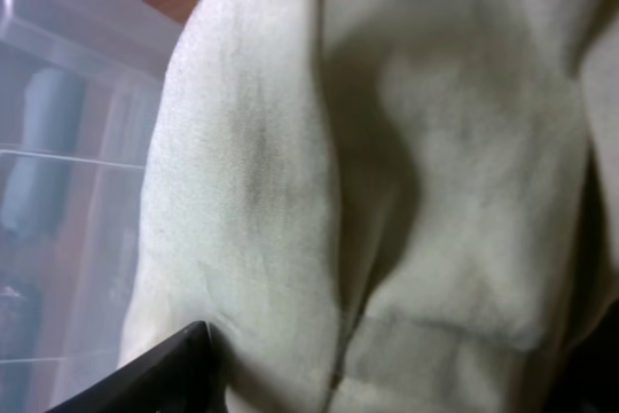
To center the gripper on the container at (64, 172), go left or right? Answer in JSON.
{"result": "left"}

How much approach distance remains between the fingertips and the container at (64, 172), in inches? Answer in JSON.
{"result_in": 9.0}

